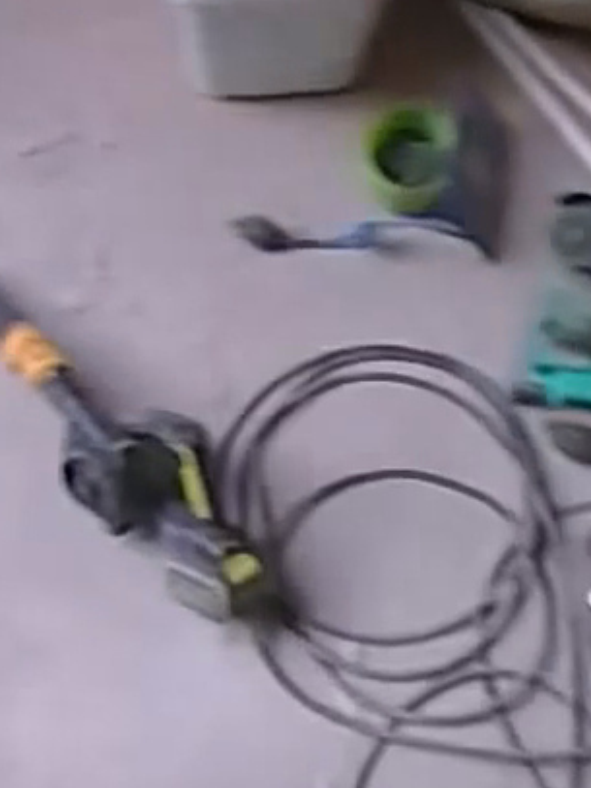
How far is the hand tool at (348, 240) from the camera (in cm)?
175.2
